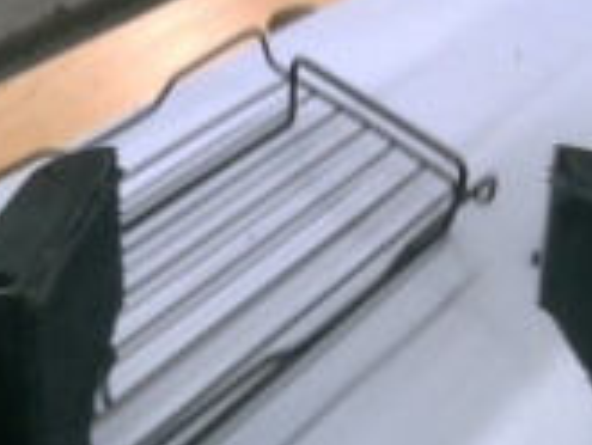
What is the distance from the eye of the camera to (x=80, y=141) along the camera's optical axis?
1.365 ft

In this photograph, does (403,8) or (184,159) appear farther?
(403,8)

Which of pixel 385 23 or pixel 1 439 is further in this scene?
pixel 385 23

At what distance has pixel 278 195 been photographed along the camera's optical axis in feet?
1.28

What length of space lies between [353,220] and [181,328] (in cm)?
10.0

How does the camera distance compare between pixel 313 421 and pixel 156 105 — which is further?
pixel 156 105

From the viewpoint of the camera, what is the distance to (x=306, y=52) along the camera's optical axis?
0.47 m

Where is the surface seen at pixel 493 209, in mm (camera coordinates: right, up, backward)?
(96, 7, -389)

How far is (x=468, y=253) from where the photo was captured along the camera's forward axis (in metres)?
0.37

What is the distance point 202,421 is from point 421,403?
0.09 meters

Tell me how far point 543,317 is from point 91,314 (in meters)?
0.30

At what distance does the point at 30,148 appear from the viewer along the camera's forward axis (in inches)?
16.71

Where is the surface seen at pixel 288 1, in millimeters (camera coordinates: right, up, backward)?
(-5, 153, -528)

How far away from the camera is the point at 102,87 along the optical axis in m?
0.46

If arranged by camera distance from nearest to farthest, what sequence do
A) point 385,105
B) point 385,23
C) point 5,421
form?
point 5,421
point 385,105
point 385,23

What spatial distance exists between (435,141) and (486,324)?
94 millimetres

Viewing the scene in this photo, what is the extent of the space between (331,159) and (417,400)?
13.9cm

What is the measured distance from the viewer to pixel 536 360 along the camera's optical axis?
1.095 feet

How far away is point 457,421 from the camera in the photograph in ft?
1.03

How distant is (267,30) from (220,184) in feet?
0.51

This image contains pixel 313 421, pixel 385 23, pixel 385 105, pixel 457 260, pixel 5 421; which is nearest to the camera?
pixel 5 421

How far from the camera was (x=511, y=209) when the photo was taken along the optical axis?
1.278ft

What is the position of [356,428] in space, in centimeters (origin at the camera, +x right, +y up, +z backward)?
(2.3, -7.9, -31.0)
